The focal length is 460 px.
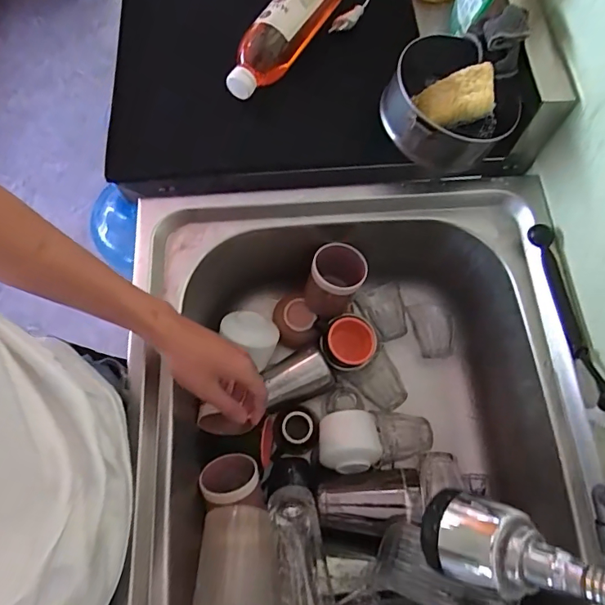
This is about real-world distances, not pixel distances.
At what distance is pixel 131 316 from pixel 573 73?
1.666 ft

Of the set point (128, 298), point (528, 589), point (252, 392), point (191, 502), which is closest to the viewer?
point (528, 589)

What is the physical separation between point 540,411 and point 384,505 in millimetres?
211

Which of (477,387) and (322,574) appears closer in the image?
(322,574)

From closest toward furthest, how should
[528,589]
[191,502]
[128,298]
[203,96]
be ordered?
[528,589] → [128,298] → [191,502] → [203,96]

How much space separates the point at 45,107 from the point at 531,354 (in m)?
1.74

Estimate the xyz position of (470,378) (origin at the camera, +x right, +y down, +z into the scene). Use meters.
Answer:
(0.234, 0.106, 0.636)

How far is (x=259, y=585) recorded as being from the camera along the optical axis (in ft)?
1.55

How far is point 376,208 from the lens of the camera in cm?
55.4

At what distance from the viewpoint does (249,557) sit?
0.49 meters

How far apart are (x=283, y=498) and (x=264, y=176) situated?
0.38m

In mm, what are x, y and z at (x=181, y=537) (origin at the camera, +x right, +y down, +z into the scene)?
(-133, 257, 500)

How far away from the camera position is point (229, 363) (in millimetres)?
449

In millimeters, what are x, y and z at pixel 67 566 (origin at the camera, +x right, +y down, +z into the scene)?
(-147, 165, 286)

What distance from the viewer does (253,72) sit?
1.764 feet

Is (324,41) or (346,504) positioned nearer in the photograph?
(346,504)

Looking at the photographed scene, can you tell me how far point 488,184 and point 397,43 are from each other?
0.718ft

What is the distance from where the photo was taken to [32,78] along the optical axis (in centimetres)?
158.4

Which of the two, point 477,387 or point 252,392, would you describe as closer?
point 252,392

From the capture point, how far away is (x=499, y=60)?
502 mm

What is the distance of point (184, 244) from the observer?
0.55 meters

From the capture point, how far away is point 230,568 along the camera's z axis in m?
0.46

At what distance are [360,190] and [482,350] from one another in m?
0.27
